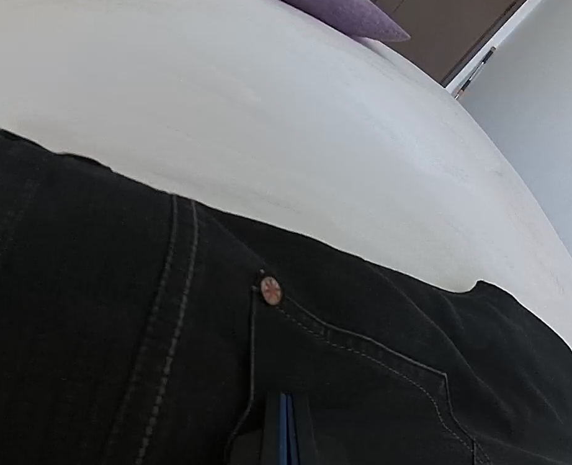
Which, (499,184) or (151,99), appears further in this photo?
(499,184)

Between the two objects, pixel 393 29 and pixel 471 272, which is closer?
pixel 471 272

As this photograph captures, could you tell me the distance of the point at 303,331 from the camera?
0.458 feet

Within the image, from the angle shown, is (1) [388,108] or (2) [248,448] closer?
(2) [248,448]

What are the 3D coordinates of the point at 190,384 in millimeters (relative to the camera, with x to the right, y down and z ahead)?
(-29, 45, 104)

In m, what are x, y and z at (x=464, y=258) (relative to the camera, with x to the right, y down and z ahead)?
(0.172, 0.019, 0.337)

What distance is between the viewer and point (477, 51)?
9.271 feet

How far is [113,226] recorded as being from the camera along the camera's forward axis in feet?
0.385

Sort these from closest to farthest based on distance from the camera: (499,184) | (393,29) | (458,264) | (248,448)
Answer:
(248,448) < (458,264) < (499,184) < (393,29)

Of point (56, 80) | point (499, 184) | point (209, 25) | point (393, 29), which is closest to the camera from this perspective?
point (56, 80)

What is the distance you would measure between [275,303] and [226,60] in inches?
12.35

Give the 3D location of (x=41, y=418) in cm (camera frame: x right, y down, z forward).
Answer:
(-6.4, 4.6, 7.5)

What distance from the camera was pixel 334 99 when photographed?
0.449m

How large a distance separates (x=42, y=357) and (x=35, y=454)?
2.7 centimetres

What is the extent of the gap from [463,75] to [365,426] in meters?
3.614

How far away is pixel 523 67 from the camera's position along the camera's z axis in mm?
2403

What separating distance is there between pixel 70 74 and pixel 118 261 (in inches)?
7.61

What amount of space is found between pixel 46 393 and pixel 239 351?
6.4 cm

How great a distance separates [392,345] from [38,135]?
20.9 centimetres

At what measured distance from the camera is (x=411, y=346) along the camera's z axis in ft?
0.531

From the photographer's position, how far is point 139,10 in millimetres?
375

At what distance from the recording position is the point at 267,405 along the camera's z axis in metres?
0.111

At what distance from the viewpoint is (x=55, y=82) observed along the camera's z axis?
207 mm
